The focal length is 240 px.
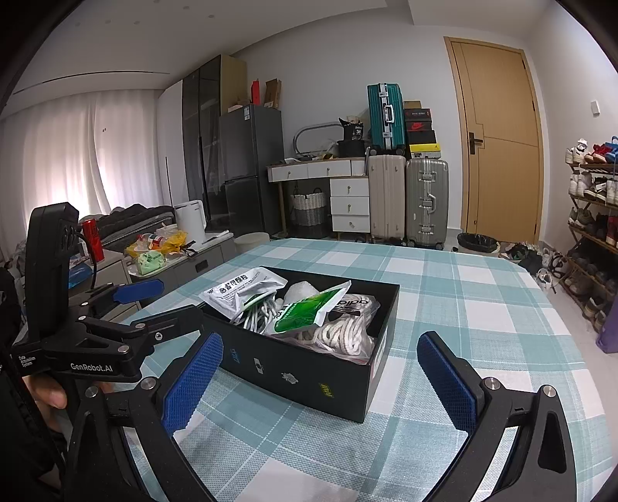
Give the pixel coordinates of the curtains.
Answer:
(97, 155)

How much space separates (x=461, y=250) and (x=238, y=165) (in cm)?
221.5

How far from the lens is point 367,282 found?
0.246m

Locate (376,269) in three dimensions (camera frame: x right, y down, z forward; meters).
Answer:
(0.106, 0.004, 0.447)

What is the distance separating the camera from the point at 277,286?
9.13 inches

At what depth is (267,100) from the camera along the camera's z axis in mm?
2204

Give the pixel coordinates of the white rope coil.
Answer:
(340, 336)

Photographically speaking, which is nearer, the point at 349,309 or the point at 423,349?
the point at 423,349

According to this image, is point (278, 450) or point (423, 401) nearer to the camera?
point (278, 450)

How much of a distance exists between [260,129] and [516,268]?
7.860ft

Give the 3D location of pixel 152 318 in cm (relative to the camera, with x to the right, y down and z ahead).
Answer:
(-10.7, 3.3, 12.2)

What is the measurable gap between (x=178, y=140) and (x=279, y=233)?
6.698 ft

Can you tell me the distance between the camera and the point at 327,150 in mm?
1874

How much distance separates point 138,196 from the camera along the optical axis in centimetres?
263.4

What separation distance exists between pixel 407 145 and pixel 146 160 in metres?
3.513

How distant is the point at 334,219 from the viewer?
2074 mm

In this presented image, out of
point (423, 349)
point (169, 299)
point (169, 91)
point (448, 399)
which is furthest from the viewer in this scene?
point (169, 91)

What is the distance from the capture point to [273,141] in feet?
7.405

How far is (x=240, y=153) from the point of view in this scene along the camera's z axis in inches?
85.20
